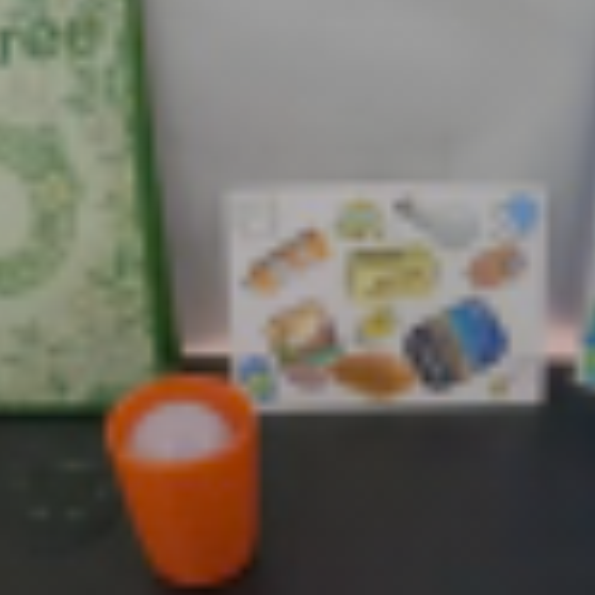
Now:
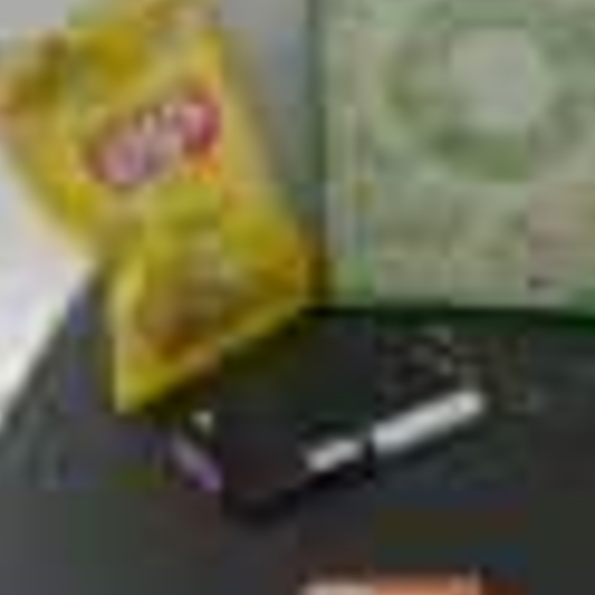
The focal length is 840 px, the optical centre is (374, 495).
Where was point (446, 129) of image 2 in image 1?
out of view
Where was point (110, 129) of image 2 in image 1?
out of view
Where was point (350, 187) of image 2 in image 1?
out of view
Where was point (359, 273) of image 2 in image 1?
out of view
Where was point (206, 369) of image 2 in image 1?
out of view
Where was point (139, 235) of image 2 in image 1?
out of view
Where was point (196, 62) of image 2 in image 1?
out of view
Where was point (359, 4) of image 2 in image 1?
out of view
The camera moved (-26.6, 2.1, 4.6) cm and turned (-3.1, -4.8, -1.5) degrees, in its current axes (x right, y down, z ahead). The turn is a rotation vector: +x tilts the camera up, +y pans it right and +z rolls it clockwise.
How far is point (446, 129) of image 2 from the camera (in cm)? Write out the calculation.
Same point in image 1: out of view, so can't triangulate
Estimated depth ≈ 44.6 cm
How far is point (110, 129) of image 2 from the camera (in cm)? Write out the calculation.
Same point in image 1: out of view, so can't triangulate
Estimated depth ≈ 39.8 cm
